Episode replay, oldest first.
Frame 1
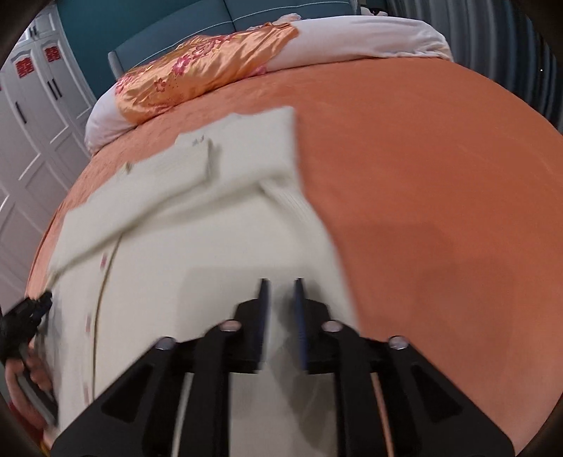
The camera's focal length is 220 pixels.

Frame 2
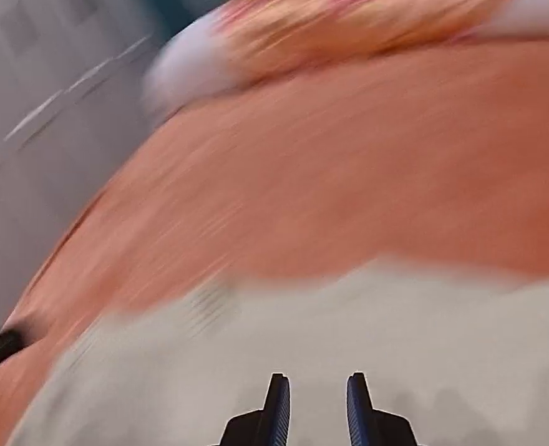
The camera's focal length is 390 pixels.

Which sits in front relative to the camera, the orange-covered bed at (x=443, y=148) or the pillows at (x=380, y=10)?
The orange-covered bed.
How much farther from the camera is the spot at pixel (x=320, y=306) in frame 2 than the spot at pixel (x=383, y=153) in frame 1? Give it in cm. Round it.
8 cm.
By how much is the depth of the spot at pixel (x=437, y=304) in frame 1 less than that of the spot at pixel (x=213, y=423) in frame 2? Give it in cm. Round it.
12 cm.
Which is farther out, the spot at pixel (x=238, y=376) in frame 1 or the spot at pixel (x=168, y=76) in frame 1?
The spot at pixel (x=168, y=76) in frame 1.
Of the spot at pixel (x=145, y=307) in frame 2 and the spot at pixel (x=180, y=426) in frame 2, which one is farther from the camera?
The spot at pixel (x=145, y=307) in frame 2.
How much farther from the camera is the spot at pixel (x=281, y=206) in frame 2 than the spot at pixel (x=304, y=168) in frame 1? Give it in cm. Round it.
22 cm.
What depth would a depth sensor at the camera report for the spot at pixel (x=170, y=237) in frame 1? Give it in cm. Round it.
19 cm.
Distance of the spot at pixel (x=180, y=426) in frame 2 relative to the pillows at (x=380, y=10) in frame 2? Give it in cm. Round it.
82 cm.
